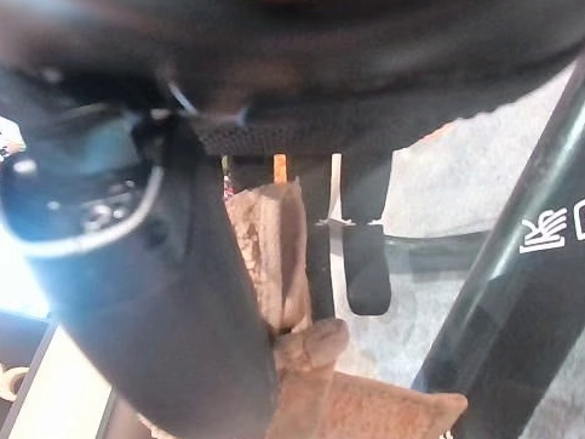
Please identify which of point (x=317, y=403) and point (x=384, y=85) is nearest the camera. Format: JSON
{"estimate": "point (x=384, y=85)"}
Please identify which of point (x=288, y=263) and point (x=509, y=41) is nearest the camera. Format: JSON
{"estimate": "point (x=509, y=41)"}
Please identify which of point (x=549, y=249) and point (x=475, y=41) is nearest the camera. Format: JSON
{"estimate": "point (x=475, y=41)"}
